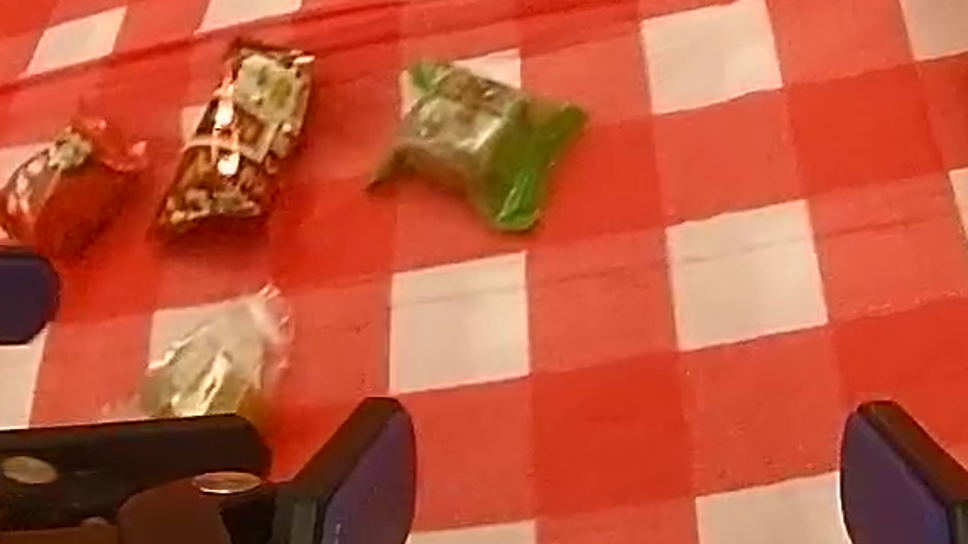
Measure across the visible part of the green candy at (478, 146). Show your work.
Actual size ~ 3.4 cm
Opposite edges: (398, 116), (551, 174)
Size in pixels = sqrt((551 - 398)**2 + (174 - 116)**2) = 164 px
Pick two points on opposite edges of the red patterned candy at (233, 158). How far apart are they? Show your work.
Actual size ~ 4.2 cm
Opposite edges: (204, 228), (281, 49)
Size in pixels = sqrt((281 - 204)**2 + (228 - 49)**2) = 195 px
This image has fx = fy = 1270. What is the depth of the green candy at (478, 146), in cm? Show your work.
Distance = focal length * actual size / size in pixels = 1270 * 3.4 / 164 = 26.3 cm
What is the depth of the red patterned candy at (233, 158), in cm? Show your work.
Distance = focal length * actual size / size in pixels = 1270 * 4.2 / 195 = 27.4 cm
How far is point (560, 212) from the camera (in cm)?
25.1
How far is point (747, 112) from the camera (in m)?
0.257
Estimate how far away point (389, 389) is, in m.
0.233
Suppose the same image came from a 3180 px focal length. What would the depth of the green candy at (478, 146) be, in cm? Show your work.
Distance = focal length * actual size / size in pixels = 3180 * 3.4 / 164 = 65.9 cm
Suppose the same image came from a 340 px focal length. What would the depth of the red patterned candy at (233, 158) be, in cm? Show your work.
Distance = focal length * actual size / size in pixels = 340 * 4.2 / 195 = 7.3 cm
